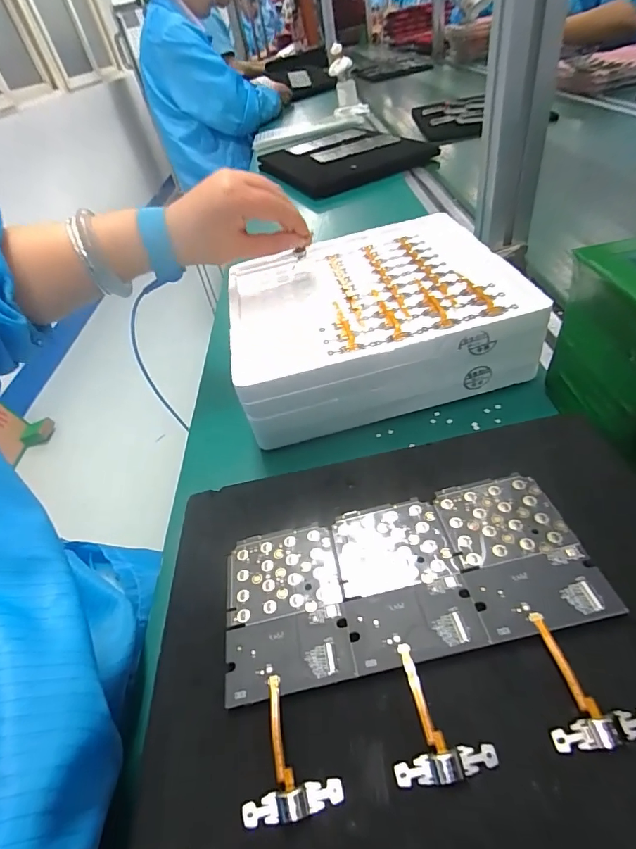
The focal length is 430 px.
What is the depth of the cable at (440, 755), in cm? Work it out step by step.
Opposite edges: (406, 644), (406, 788)
Actual size ≈ 5.4 cm
Size in the image = 788 − 644 = 144 px
Depth = focal length × actual size ÷ size in the image = 430 × 5.4 ÷ 144 = 16.1 cm
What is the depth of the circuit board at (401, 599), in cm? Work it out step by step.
Opposite edges: (387, 507), (423, 662)
Actual size ≈ 7.5 cm
Size in the image = √((423 − 387)² + (662 − 507)²) = 159 px
Depth = focal length × actual size ÷ size in the image = 430 × 7.5 ÷ 159 = 20.3 cm
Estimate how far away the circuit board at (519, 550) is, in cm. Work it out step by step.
Opposite edges: (499, 478), (558, 630)
Actual size ≈ 7.6 cm
Size in the image = √((558 − 499)² + (630 − 478)²) = 163 px
Depth = focal length × actual size ÷ size in the image = 430 × 7.6 ÷ 163 = 20.0 cm
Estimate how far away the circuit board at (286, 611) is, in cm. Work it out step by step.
Opposite edges: (287, 530), (287, 695)
Actual size ≈ 7.9 cm
Size in the image = 695 − 530 = 165 px
Depth = focal length × actual size ÷ size in the image = 430 × 7.9 ÷ 165 = 20.6 cm
